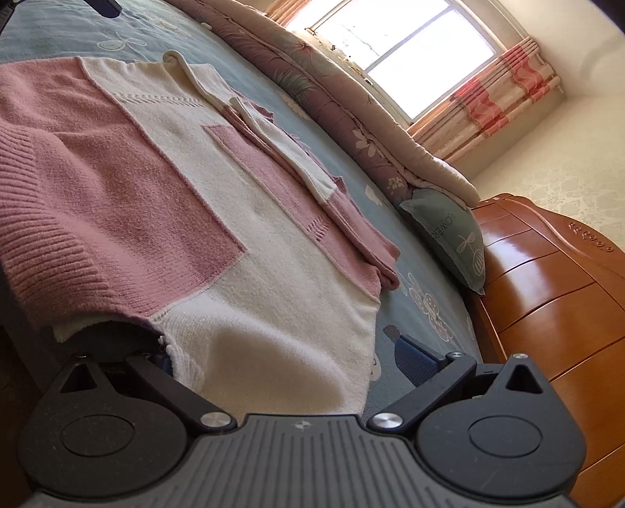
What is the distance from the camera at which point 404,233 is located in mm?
772

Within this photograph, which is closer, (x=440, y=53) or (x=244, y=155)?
(x=244, y=155)

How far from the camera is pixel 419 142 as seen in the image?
7.172 ft

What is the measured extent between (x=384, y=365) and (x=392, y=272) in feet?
0.476

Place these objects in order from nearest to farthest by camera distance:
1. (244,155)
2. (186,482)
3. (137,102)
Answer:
(186,482) < (137,102) < (244,155)

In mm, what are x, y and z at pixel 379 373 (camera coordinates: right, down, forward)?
(71, 97, 251)

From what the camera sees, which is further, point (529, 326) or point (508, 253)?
point (508, 253)

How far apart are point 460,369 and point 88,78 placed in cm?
34.9

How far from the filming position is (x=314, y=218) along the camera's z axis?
1.137 ft

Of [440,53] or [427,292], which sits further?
[440,53]

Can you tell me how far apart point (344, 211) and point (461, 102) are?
2387 mm

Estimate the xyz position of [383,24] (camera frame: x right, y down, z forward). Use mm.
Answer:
(755, -2275, 1916)

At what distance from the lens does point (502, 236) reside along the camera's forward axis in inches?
43.04

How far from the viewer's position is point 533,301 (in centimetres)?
68.1

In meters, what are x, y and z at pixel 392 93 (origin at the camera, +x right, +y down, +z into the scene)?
(0.828, -1.596, 2.230)

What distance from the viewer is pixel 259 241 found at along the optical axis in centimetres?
23.6

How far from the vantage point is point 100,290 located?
82 millimetres

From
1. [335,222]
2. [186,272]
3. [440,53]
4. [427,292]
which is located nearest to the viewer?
[186,272]

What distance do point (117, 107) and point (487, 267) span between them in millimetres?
1206

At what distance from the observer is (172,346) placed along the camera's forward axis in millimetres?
91

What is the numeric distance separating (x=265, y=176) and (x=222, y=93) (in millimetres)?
219

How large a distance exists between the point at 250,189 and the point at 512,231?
130.4 centimetres

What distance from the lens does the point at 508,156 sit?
6.419 ft
